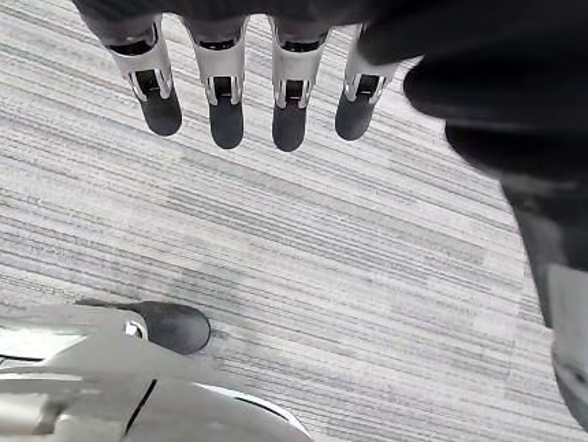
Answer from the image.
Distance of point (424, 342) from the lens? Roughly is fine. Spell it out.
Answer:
sixty-two centimetres
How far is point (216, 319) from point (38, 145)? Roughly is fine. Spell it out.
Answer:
thirty-two centimetres
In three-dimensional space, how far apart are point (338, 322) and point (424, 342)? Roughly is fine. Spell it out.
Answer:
fourteen centimetres
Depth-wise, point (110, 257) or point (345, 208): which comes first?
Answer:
point (110, 257)
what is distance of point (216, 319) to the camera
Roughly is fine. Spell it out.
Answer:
fifty-six centimetres
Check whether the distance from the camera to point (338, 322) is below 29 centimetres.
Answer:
no
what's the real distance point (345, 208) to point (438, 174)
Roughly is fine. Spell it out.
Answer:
sixteen centimetres
